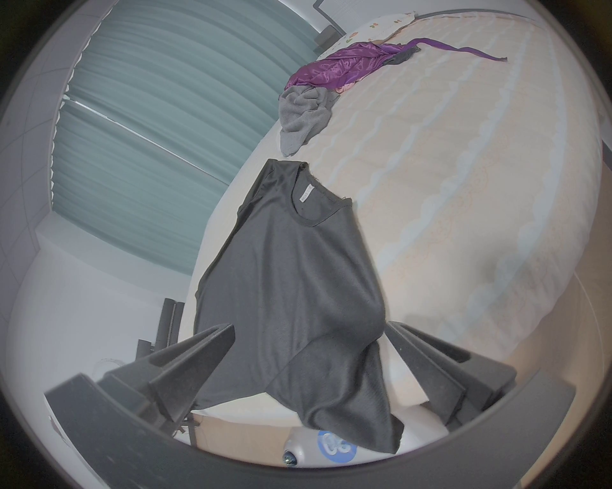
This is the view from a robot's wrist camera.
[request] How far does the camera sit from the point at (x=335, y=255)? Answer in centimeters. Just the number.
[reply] 17.3
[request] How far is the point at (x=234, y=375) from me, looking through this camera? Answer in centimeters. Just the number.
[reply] 21.6
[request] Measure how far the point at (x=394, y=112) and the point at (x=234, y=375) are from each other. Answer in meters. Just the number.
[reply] 0.492
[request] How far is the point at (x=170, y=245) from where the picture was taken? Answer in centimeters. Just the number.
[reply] 184.4
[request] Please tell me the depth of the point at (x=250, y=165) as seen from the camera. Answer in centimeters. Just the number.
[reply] 89.9
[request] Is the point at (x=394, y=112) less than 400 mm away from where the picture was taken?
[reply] Yep.
